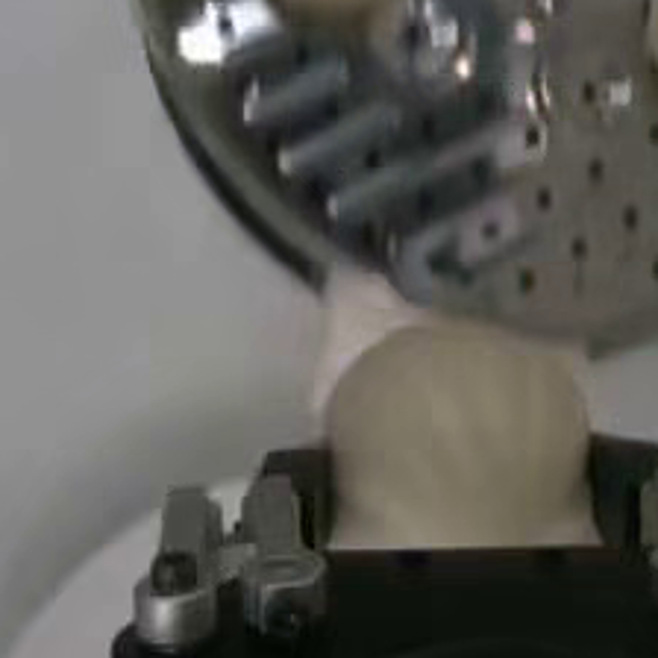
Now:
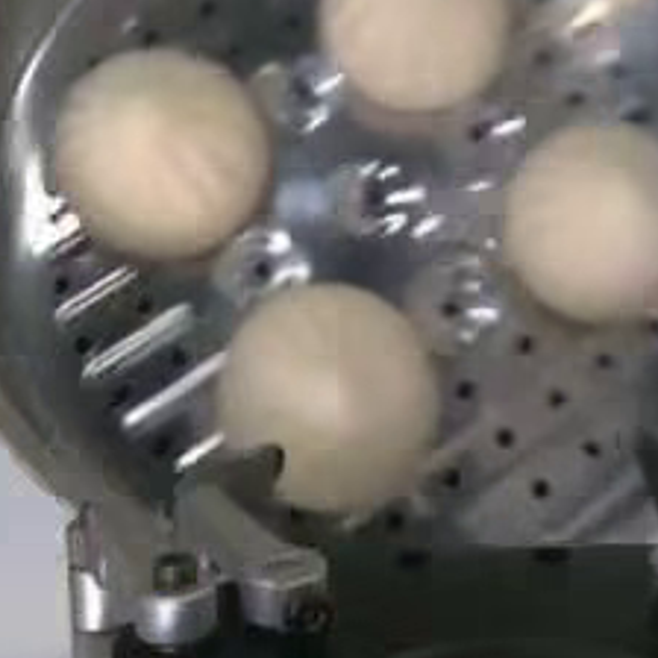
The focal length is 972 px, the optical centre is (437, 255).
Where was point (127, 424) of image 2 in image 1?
[283, 168]
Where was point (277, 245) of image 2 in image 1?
[430, 12]
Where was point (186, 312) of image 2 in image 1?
[340, 67]
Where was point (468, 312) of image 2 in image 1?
[607, 98]
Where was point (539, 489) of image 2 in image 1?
out of view
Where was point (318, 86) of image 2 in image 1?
out of view
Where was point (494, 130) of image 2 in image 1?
out of view
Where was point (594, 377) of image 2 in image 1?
out of view
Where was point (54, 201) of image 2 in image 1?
out of view
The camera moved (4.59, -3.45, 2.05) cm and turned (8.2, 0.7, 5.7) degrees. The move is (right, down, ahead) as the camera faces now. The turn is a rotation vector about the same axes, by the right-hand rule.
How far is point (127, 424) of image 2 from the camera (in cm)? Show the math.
Match in image 1: (283, 168)
Lens distortion: small
With the camera's turn undone = (283, 168) rotated by (-8.2, -0.7, -5.7) degrees = (270, 323)
Parallax in x = 270 - 127 = 143 px
Pixels from centre = 270 - 437 = -167 px
Depth = (focal length × move right - pixels from centre × move ahead) / parallax = (972 × 4.59 - (-167) × 2.05) / 143 = (4461.48 - (-342.35)) / 143 = 4803.83 / 143 = 33.6 cm
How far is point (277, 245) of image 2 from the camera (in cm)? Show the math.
Match in image 1: (430, 12)
Lens distortion: small
With the camera's turn undone = (430, 12) rotated by (-8.2, -0.7, -5.7) degrees = (402, 158)
Parallax in x = 402 - 277 = 125 px
Pixels from centre = 402 - 437 = -35 px
Depth = (focal length × move right - pixels from centre × move ahead) / parallax = (972 × 4.59 - (-35) × 2.05) / 125 = (4461.48 - (-71.75)) / 125 = 4533.23 / 125 = 36.3 cm
